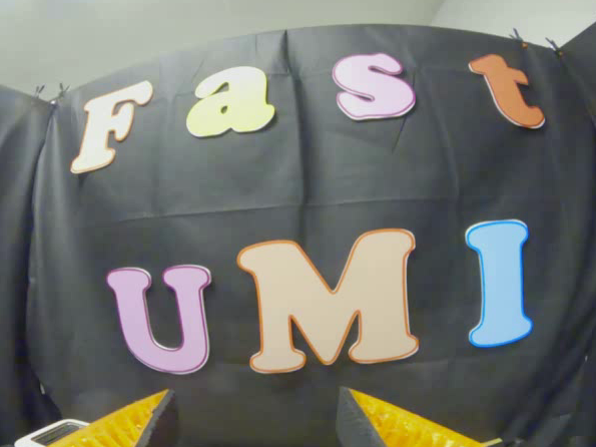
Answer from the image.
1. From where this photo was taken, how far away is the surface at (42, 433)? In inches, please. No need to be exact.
16in.
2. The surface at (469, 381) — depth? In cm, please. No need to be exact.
58cm.
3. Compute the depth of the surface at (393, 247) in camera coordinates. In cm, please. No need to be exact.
66cm.
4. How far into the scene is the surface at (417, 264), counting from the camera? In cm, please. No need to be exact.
65cm.
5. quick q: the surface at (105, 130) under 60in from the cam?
Yes.
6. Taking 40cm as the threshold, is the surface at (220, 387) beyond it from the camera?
Yes.
